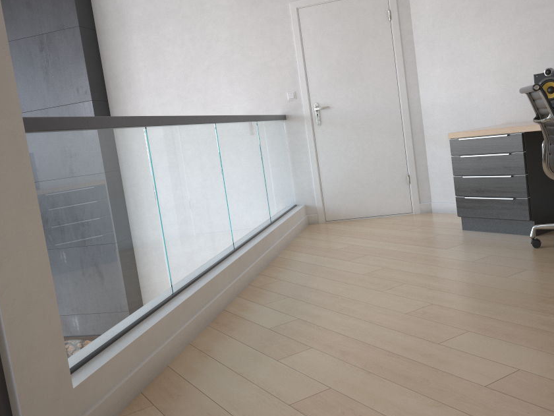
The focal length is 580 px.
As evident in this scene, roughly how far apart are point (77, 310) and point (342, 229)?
344cm

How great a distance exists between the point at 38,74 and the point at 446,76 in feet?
13.1

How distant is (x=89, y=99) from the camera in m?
5.81

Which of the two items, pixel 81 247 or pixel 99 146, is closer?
pixel 81 247

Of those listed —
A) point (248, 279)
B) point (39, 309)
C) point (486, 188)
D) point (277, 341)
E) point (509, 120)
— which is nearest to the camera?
point (39, 309)

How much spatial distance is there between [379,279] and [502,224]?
1281 mm

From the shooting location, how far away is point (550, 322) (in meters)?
2.45

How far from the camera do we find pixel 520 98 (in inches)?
178

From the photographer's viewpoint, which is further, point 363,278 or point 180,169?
point 363,278

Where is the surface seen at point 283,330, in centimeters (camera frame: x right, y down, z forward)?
(3, 58, 279)

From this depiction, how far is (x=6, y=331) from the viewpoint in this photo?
1.63m

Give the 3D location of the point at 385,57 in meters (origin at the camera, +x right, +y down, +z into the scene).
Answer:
(1.00, -1.38, 5.40)

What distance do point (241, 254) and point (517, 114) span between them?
8.06ft

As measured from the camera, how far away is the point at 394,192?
5.57 meters

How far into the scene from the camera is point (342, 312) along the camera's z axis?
9.63 feet

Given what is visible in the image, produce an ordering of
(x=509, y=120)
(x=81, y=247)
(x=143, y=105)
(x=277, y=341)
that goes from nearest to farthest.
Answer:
(x=81, y=247) → (x=277, y=341) → (x=509, y=120) → (x=143, y=105)

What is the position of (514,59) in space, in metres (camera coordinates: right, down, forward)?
(1.81, -1.13, 4.50)

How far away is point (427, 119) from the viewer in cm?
536

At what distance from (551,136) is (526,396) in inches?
84.1

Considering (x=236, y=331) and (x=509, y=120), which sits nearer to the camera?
(x=236, y=331)

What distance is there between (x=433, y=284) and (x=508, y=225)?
1.26 meters

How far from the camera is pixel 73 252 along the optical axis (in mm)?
2132

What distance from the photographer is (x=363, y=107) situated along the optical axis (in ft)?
18.1
